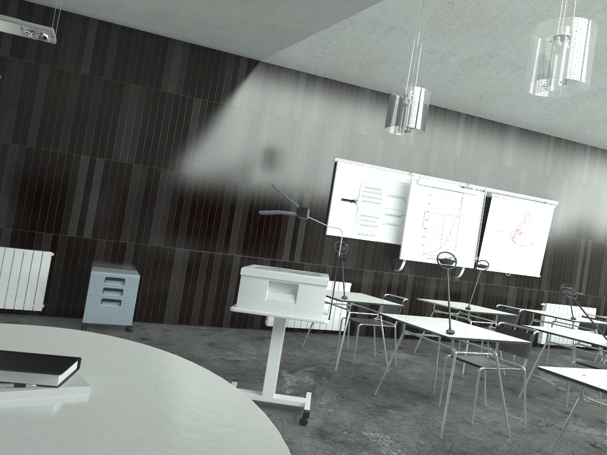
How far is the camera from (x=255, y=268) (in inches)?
134

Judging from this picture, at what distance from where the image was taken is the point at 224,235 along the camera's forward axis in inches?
246

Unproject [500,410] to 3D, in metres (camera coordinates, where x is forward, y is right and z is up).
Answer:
(4.24, 1.59, -1.47)

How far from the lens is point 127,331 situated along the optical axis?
5.34 m

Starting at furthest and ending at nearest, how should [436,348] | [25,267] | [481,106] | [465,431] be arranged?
[481,106], [436,348], [25,267], [465,431]

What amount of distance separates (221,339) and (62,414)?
15.3ft

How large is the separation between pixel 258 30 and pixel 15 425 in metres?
4.59

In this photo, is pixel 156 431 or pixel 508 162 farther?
pixel 508 162

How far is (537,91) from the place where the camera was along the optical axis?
3.31 meters

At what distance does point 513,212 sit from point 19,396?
753cm

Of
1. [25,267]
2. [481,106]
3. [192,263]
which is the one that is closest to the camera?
[25,267]

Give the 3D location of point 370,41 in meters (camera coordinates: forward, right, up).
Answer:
(6.04, 0.77, 2.14)

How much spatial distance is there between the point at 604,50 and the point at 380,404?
4.94 meters

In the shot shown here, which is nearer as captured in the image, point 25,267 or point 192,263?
point 25,267

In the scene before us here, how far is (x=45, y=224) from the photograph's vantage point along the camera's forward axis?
5557 millimetres

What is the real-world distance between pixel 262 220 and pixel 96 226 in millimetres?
1887

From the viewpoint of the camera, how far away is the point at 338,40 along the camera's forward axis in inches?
238

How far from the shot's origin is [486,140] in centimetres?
763

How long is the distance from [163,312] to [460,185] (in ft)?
14.4

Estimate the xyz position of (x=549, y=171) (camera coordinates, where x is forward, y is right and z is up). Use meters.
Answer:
(8.06, 3.78, 0.86)

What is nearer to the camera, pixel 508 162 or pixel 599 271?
pixel 508 162

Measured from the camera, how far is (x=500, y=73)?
6559 mm

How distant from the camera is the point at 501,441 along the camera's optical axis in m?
3.49
